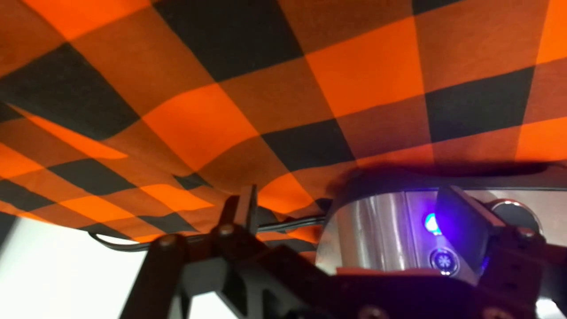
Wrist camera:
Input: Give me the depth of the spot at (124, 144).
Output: 159 mm
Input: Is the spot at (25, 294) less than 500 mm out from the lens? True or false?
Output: false
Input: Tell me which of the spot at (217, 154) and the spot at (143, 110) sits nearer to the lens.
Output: the spot at (143, 110)
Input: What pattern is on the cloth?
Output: Checkered
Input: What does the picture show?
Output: A dark gripper is in front of a shiny metal appliance with a glowing blue light, beside an orange and black checked cloth and a black cord.
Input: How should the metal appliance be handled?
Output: Carefully, without tugging its cord
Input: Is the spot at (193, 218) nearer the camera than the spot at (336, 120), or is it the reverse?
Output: the spot at (336, 120)
